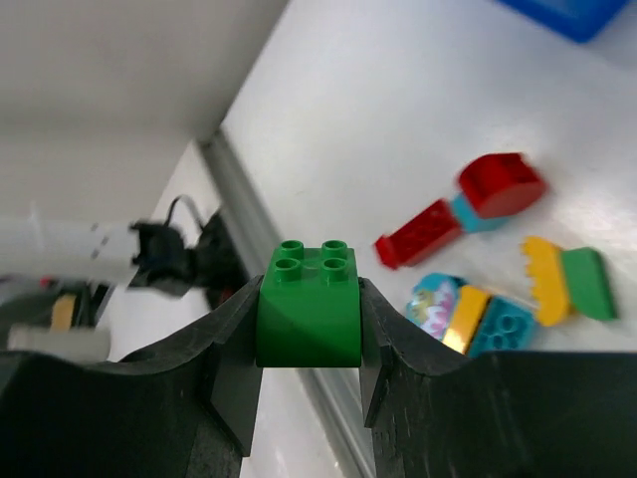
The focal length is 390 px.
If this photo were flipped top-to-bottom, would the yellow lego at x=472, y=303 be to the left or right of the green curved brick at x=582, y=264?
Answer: left
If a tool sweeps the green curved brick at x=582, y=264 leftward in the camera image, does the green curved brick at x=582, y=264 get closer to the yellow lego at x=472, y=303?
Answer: yes
